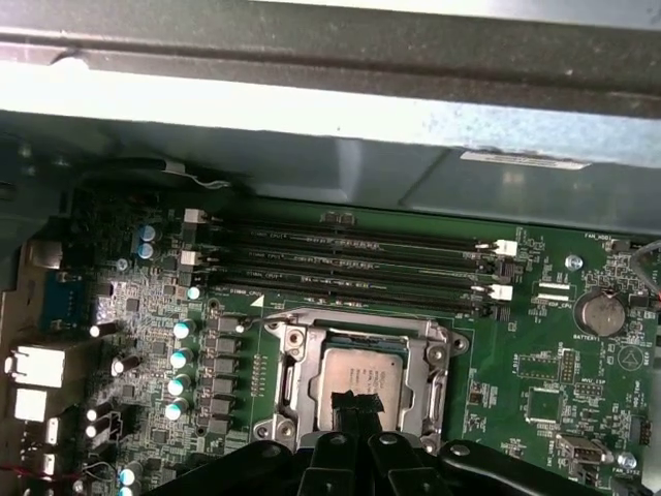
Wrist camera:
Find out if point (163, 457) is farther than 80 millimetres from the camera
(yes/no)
Yes.
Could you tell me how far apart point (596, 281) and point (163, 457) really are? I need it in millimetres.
Roughly 239 millimetres.
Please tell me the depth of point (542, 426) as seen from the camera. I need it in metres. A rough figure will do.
Roughly 0.20 metres.
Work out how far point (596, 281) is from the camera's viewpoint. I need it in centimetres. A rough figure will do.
Roughly 20 centimetres.
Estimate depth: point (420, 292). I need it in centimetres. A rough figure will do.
Roughly 20 centimetres.
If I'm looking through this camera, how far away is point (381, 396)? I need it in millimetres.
Roughly 198 millimetres.
